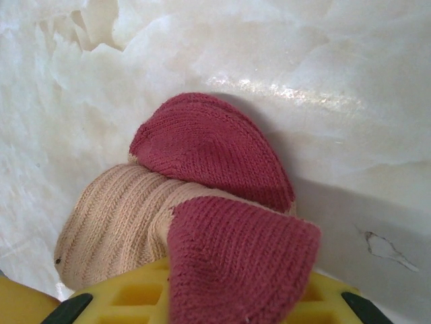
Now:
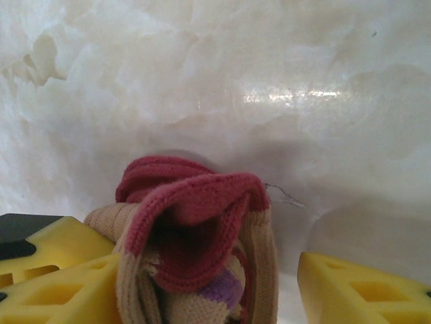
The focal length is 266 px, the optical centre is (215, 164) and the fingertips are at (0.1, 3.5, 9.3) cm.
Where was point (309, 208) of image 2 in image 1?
[426, 274]
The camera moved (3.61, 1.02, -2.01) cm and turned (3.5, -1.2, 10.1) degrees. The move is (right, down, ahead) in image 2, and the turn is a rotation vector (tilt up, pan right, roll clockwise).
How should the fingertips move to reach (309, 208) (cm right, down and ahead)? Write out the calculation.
Match in image 1: (426, 274)
Lens distortion: small
Corrected for the turn = (426, 274) rotated by (-3.5, 1.2, -10.1) degrees = (459, 254)
Disparity in x = 459 - 309 = 150 px
Pixels from centre = 459 - 215 = 244 px
Depth = (focal length · move right - pixels from centre · move ahead) / disparity = (266 · 3.61 - 244 · (-2.01)) / 150 = (960.26 - (-490.44)) / 150 = 1450.7 / 150 = 9.7 cm
Right of the camera = (x - centre x) · depth / focal length = (309 - 215) · 9.7 / 266 = 3.4 cm
Down from the camera = (y - centre y) · depth / focal length = (208 - 164) · 9.7 / 266 = 1.6 cm
Offset = (right, down, depth) - fingertips = (3.4, 1.6, 9.7) - (0.1, 3.5, 9.3) = (3.3, -1.9, 0.4) cm
If I closed now, would that point be between the fingertips? maybe
